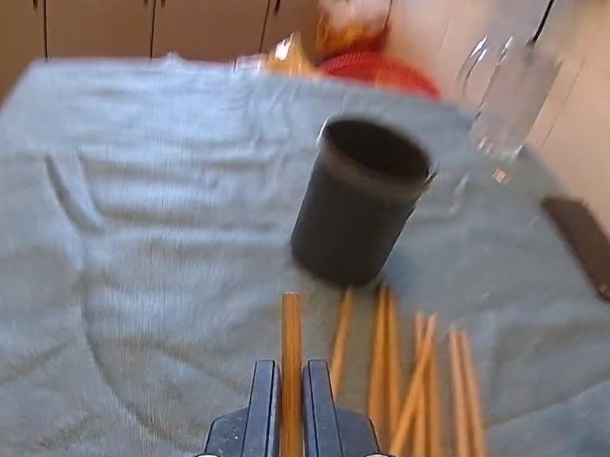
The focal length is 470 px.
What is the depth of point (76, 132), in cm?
41.0
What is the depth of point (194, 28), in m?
1.361
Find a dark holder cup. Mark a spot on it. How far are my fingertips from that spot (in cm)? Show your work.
Where the fingertips would meet: at (291, 375), depth ≈ 13.1 cm
Dark holder cup: at (361, 212), depth ≈ 29.2 cm
Ahead = object depth - fingertip depth = 29.2 - 13.1 = 16.1 cm
Right of the fingertips ≈ 4.4 cm
Down from the fingertips ≈ -6.1 cm
Distance = √(ahead² + right² + down²) = √(16.1² + 4.4² + (-6.1)²) = 17.8 cm
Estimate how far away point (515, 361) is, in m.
0.320
